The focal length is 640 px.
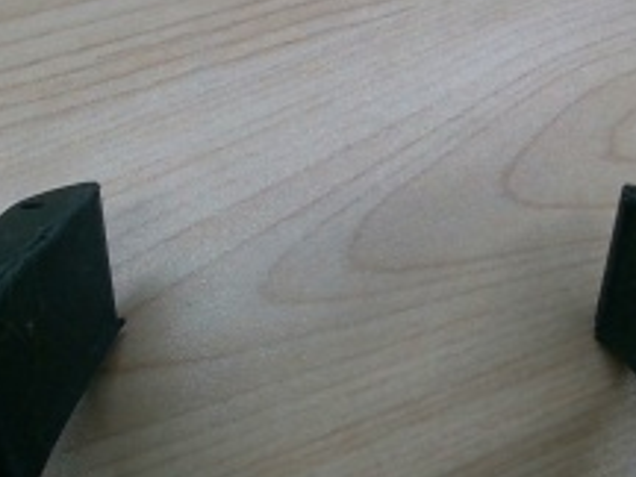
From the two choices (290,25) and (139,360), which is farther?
(290,25)

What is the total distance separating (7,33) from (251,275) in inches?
2.77

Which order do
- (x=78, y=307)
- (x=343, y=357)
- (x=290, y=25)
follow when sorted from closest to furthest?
(x=78, y=307) → (x=343, y=357) → (x=290, y=25)

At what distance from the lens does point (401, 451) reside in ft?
0.299

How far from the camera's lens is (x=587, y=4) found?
129 mm

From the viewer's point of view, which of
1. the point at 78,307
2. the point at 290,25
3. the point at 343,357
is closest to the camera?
the point at 78,307

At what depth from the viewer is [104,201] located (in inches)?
4.28

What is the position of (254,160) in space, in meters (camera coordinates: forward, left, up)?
(0.112, 0.011, 0.014)

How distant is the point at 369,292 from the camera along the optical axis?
0.102 m

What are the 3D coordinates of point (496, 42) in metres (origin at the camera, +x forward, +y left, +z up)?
(0.124, -0.034, 0.038)

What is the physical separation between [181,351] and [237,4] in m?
0.070

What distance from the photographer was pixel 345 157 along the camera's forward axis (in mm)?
113

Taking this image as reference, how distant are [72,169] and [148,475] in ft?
0.176

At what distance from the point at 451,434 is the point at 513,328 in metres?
0.020

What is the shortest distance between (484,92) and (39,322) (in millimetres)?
87

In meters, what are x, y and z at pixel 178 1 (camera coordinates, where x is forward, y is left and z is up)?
(0.127, 0.028, 0.047)

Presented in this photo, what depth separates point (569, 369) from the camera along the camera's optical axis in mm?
97

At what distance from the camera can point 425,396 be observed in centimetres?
9.5

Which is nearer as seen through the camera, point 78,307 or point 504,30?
point 78,307

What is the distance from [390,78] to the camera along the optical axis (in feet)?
0.393

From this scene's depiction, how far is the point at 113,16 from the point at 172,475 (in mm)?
87

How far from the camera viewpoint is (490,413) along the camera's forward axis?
94mm

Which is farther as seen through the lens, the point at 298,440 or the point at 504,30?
the point at 504,30
